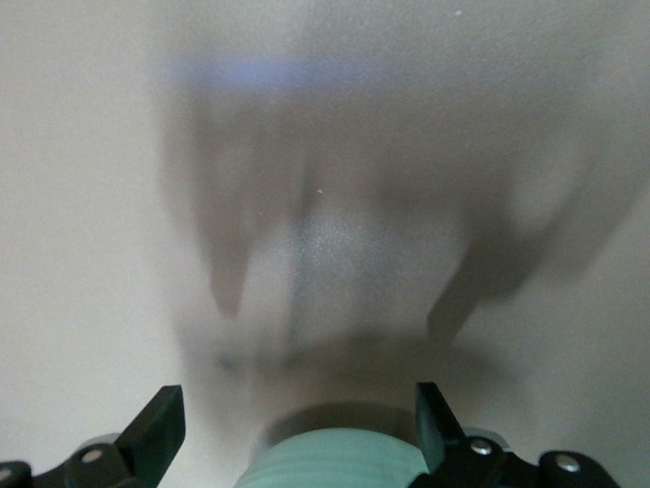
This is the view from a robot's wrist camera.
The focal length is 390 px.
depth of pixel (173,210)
Roughly 15.1 centimetres
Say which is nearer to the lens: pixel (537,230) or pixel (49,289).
Pixel (537,230)
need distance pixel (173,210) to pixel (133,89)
Roughly 4.4 centimetres
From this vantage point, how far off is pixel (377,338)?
Roughly 16.7 centimetres
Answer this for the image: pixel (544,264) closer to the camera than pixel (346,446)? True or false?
True
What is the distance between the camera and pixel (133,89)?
Roughly 12.9 centimetres
